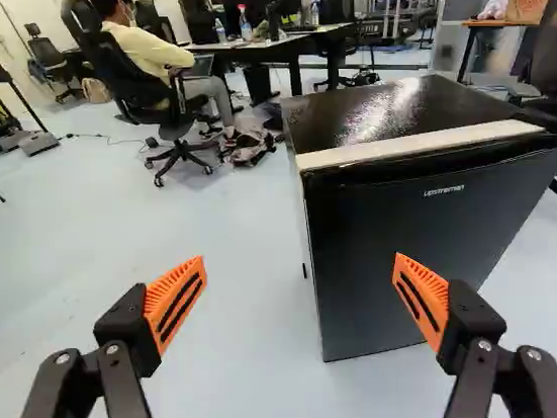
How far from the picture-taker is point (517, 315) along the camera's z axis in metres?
0.840

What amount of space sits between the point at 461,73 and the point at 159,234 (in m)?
3.384

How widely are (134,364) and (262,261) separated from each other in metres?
1.181

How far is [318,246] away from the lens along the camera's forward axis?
1.493 feet

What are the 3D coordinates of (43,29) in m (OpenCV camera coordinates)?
(-4.152, -3.176, 4.448)

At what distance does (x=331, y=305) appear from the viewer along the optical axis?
60.0 cm

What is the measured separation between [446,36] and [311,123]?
3432 mm

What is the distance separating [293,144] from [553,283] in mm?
1289

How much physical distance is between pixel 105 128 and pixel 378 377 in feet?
13.877

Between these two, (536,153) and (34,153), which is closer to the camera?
(536,153)

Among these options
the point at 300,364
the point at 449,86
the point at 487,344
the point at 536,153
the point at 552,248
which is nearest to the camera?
the point at 487,344

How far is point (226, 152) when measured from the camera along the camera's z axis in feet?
7.457

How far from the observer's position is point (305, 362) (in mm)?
874

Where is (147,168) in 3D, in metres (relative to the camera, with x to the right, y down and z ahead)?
(-1.202, -0.372, 2.335)

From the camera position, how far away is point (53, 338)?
3.765 ft

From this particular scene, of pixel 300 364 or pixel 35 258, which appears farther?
pixel 35 258

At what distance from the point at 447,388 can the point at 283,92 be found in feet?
12.218

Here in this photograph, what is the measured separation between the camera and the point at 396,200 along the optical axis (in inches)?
15.40

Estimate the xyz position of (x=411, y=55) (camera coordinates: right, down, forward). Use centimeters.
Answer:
(253.2, -292.2, 433.3)

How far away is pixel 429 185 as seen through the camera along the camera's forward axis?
37.5 centimetres

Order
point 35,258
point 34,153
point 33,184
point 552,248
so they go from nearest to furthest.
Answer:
point 552,248
point 35,258
point 33,184
point 34,153

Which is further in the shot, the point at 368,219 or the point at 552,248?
the point at 552,248

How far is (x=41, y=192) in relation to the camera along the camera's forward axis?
91.40 inches
